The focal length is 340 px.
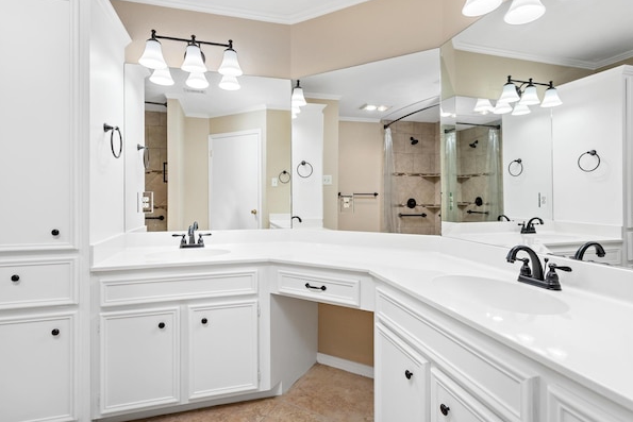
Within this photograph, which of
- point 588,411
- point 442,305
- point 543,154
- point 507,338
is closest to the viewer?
point 588,411

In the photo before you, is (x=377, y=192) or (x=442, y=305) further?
(x=377, y=192)

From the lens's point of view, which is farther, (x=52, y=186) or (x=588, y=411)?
(x=52, y=186)

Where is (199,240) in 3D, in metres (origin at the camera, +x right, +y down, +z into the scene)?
(-0.77, 0.20, 2.25)

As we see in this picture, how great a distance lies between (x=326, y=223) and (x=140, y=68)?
1580mm

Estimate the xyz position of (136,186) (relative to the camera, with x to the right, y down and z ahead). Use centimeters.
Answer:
(-116, -16, 219)

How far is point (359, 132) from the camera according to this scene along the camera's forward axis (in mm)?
2230

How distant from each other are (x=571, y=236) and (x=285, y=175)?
1682 mm

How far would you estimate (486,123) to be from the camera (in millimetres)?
1679

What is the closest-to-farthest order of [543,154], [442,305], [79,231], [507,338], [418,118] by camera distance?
[507,338] < [442,305] < [543,154] < [79,231] < [418,118]

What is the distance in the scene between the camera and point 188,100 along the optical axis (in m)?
2.30

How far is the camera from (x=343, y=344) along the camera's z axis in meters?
2.43

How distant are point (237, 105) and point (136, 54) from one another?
699 millimetres

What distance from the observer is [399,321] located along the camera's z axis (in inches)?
54.7

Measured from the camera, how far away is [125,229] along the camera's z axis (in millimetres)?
2150

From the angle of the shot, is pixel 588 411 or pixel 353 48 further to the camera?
pixel 353 48

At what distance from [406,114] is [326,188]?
71 centimetres

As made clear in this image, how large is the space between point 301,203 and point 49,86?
4.96ft

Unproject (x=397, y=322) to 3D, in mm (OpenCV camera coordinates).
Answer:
(333, 459, 1409)

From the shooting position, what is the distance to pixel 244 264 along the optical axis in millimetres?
1894

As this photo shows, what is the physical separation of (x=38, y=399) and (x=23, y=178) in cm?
103

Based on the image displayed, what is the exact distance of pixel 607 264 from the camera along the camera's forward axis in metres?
1.14

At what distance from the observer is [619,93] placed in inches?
42.7
